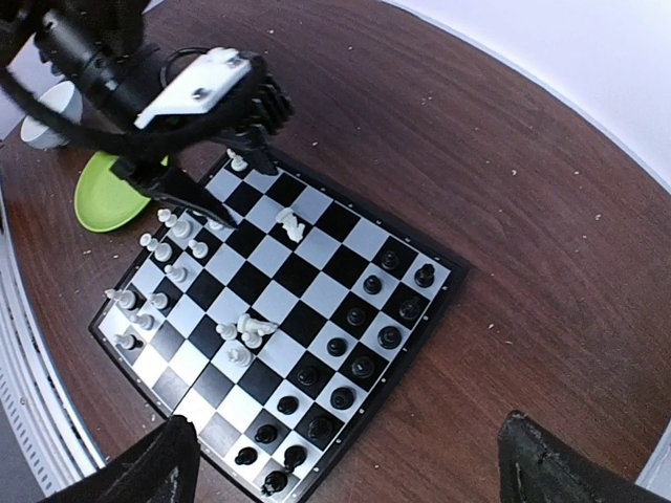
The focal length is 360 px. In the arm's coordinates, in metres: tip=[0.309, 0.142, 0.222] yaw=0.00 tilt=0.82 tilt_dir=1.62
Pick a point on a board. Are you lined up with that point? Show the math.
Board: pixel (304, 285)
Where the gripper would land, going straight down: (359, 408)
Error right in the image ~ -0.046 m
Error up in the image ~ 0.107 m
Image right, in the arm's axes = (cos(yaw), sin(yaw)) = (cos(0.00), sin(0.00)) = (1.000, 0.000)
Image up, in the arm's axes = (-sin(yaw), cos(yaw)) = (0.000, 1.000)
Move = error right * image right + error up * image up = -0.046 * (1.000, 0.000) + 0.107 * (0.000, 1.000) = (-0.046, 0.107) m
Goal = tip + move = (0.309, 0.142) + (-0.046, 0.107) = (0.263, 0.249) m
Length of the move = sqrt((-0.046)**2 + 0.107**2) = 0.116 m
Lined up (within 0.02 m)? 0.116 >= 0.02, so no
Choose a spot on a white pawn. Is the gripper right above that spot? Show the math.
White pawn: pixel (226, 330)
Where the gripper would land, going straight down: (359, 408)
Error right in the image ~ -0.110 m
Error up in the image ~ 0.063 m
Image right, in the arm's axes = (cos(yaw), sin(yaw)) = (cos(0.00), sin(0.00)) = (1.000, 0.000)
Image up, in the arm's axes = (-sin(yaw), cos(yaw)) = (0.000, 1.000)
Move = error right * image right + error up * image up = -0.110 * (1.000, 0.000) + 0.063 * (0.000, 1.000) = (-0.110, 0.063) m
Goal = tip + move = (0.309, 0.142) + (-0.110, 0.063) = (0.199, 0.205) m
Length of the move = sqrt((-0.110)**2 + 0.063**2) = 0.127 m
Lined up (within 0.02 m)? 0.127 >= 0.02, so no
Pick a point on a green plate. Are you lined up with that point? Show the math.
Green plate: pixel (108, 203)
Where the gripper would land, going straight down: (359, 408)
Error right in the image ~ -0.307 m
Error up in the image ~ 0.219 m
Image right, in the arm's axes = (cos(yaw), sin(yaw)) = (cos(0.00), sin(0.00)) = (1.000, 0.000)
Image up, in the arm's axes = (-sin(yaw), cos(yaw)) = (0.000, 1.000)
Move = error right * image right + error up * image up = -0.307 * (1.000, 0.000) + 0.219 * (0.000, 1.000) = (-0.307, 0.219) m
Goal = tip + move = (0.309, 0.142) + (-0.307, 0.219) = (0.002, 0.361) m
Length of the move = sqrt((-0.307)**2 + 0.219**2) = 0.377 m
Lined up (within 0.02 m)? 0.377 >= 0.02, so no
